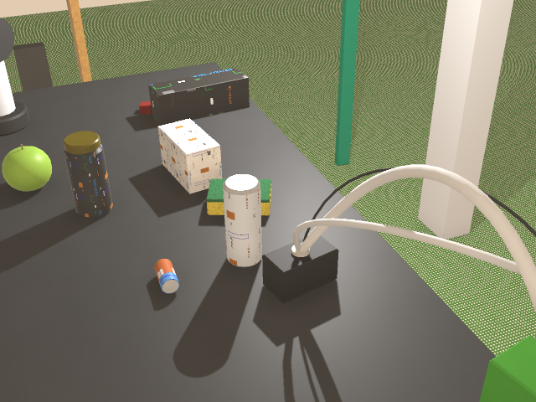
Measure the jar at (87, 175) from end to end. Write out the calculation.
Physical span ≈ 14.3 cm
Endpoints: (79, 132), (96, 217)
Apparent span = √((96 − 79)² + (217 − 132)²) = 87 px
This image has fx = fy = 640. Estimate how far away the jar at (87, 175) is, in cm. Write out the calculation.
Depth = focal length × physical span ÷ apparent span = 640 × 14.3 ÷ 87 = 105.2 cm
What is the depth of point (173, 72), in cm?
161.8
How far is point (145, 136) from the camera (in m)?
1.32
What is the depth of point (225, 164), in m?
1.21
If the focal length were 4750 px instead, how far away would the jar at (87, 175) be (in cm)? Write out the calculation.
Depth = focal length × physical span ÷ apparent span = 4750 × 14.3 ÷ 87 = 780.7 cm
